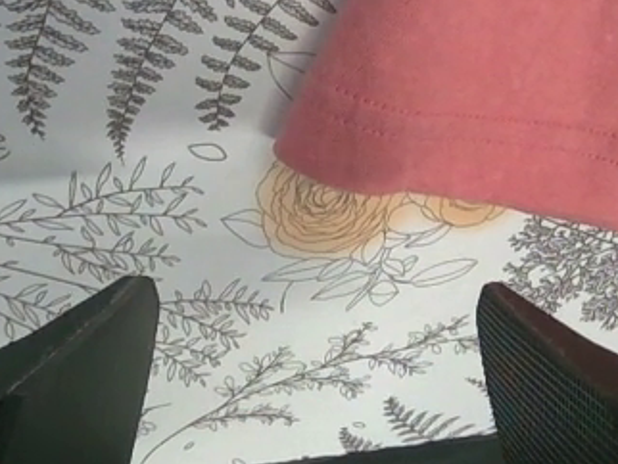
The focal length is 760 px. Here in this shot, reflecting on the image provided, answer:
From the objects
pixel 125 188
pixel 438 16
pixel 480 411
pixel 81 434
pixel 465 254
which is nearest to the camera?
pixel 81 434

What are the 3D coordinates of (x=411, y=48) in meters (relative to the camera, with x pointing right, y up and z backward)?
(0.022, 0.039, -0.159)

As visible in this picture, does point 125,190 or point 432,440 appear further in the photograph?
point 432,440

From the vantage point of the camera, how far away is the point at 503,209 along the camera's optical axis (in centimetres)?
21.4

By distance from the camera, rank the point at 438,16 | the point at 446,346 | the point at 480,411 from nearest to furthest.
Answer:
the point at 438,16, the point at 446,346, the point at 480,411

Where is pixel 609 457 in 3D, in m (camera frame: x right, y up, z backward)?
(0.032, -0.024, -0.080)

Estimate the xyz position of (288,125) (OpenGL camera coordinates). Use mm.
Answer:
(-4, 24, -168)

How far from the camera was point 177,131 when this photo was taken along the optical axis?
0.562ft

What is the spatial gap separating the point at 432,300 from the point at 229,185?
79 mm

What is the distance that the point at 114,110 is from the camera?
6.47 inches

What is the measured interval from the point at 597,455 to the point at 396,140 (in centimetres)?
9.8

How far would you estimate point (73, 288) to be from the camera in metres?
0.193

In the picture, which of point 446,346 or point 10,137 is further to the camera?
point 446,346

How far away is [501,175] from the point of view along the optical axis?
18.8cm

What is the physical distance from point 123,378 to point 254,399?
0.114m

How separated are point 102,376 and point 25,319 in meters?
0.089

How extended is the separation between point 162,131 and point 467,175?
7.4 centimetres

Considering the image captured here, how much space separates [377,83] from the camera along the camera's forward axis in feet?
0.528

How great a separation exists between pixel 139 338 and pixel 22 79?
6.0 cm

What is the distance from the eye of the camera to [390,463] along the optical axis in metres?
0.282

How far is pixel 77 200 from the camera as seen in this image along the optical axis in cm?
17.7

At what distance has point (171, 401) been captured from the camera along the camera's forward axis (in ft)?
0.754

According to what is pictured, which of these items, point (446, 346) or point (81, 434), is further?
point (446, 346)
